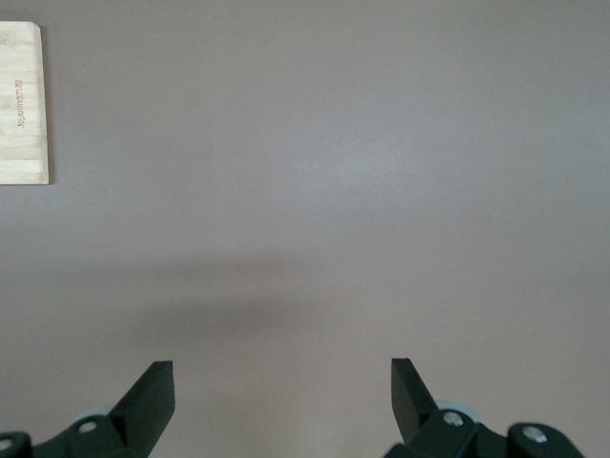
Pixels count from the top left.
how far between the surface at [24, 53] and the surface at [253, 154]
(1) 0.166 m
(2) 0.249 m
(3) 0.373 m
(3) 0.373 m
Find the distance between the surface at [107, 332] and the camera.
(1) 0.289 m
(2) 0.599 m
(2) 0.599 m
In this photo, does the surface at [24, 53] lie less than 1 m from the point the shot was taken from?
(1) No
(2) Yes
(2) Yes
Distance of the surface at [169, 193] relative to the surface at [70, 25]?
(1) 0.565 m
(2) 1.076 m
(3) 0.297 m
(3) 0.297 m
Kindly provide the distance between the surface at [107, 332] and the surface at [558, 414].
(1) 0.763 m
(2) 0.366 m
(1) 0.763 m
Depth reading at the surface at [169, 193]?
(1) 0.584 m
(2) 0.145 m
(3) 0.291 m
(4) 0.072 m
(1) 0.584 m
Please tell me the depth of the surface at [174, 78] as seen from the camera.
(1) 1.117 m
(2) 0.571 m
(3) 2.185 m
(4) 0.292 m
(2) 0.571 m
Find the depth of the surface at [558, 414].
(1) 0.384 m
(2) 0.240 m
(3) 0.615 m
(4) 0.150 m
(3) 0.615 m
